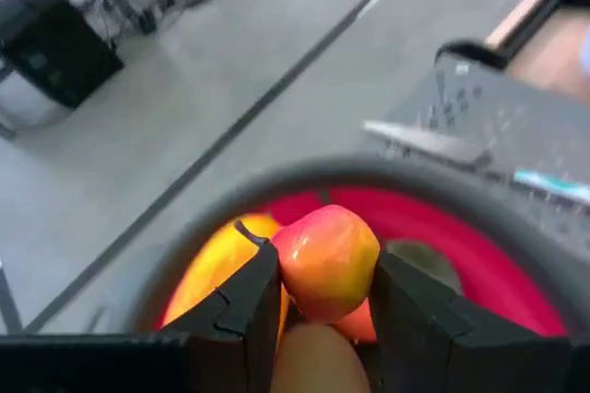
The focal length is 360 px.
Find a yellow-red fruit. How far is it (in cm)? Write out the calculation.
Location: (328, 262)
Opposite edges: (286, 287), (376, 238)
Apparent size = sqrt((376 - 286)**2 + (287 - 238)**2) = 102 px
Physical size ~ 2.7 cm
Distance = focal length * physical size / apparent size = 360 * 2.7 / 102 = 9.5 cm
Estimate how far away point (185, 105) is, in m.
1.944
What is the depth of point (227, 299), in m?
0.071
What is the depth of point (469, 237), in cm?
15.6
